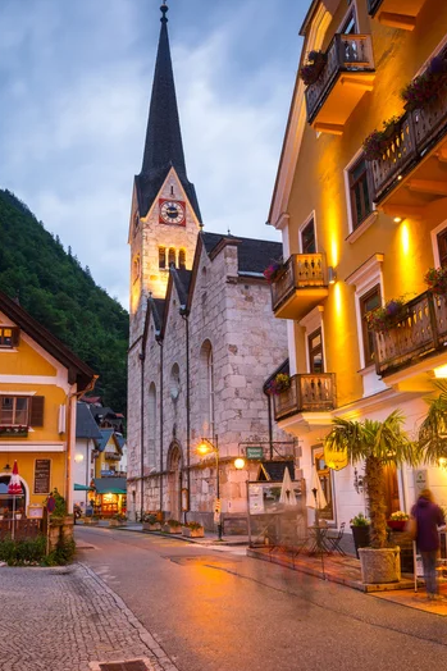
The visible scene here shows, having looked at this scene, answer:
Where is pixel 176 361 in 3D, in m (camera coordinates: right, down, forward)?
(-2.83, 1.57, 37.99)

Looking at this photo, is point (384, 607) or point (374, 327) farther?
point (374, 327)

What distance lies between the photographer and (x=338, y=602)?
982 cm

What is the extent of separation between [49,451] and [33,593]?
36.9 ft

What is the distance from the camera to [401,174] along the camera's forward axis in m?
12.0

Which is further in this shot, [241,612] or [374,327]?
[374,327]

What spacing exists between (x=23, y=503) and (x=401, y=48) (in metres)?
18.7

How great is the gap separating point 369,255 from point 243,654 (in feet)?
36.3

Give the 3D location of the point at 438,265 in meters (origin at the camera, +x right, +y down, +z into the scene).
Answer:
(4.34, -1.41, 12.78)

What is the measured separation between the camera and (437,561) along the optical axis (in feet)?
34.7

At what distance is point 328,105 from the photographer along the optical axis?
16.4 m

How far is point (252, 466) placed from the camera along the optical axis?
93.0 feet

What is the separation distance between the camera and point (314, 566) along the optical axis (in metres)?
14.0

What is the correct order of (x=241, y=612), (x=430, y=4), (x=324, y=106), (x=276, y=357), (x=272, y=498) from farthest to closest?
(x=276, y=357)
(x=272, y=498)
(x=324, y=106)
(x=430, y=4)
(x=241, y=612)

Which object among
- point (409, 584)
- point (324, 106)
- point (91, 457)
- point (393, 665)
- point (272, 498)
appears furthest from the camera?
point (91, 457)

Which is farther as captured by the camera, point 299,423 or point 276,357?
point 276,357

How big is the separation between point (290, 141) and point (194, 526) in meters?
16.4

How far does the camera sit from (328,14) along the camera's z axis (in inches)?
723

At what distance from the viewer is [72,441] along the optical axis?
2355 cm

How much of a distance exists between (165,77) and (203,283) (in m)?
38.1

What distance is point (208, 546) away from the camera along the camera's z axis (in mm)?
23364

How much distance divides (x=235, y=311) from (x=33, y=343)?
1007 centimetres

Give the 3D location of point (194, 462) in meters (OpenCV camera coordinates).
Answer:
(-1.53, 6.62, 33.08)
